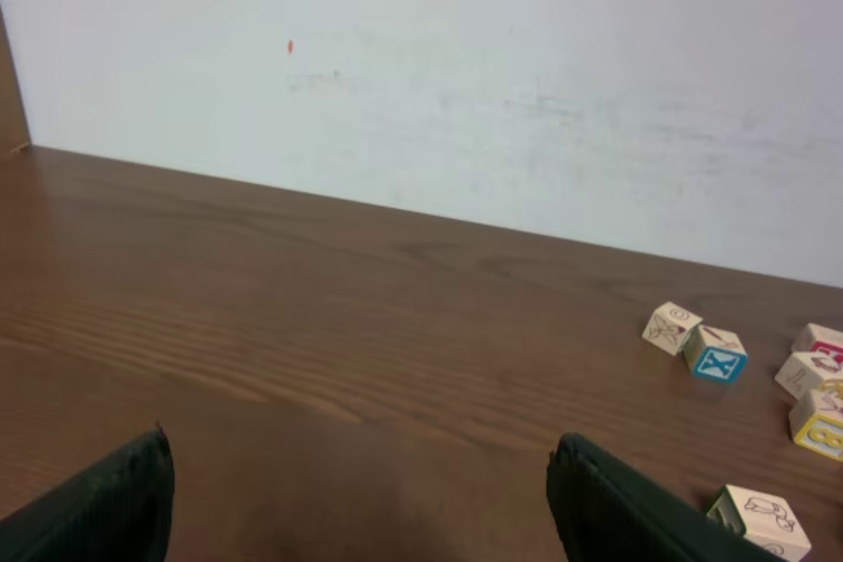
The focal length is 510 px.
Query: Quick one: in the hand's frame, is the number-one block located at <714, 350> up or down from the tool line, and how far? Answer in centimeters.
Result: Down 14.7 cm.
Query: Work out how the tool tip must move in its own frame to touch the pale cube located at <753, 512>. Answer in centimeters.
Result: Right 20.5 cm, down 15.1 cm and forward 11.2 cm.
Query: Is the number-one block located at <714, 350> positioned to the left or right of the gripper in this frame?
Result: Right.
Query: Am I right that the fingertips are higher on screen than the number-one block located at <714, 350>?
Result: No.
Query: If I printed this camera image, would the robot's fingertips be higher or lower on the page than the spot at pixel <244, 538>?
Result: Higher.
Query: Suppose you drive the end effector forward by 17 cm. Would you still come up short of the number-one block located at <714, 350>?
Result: Yes.
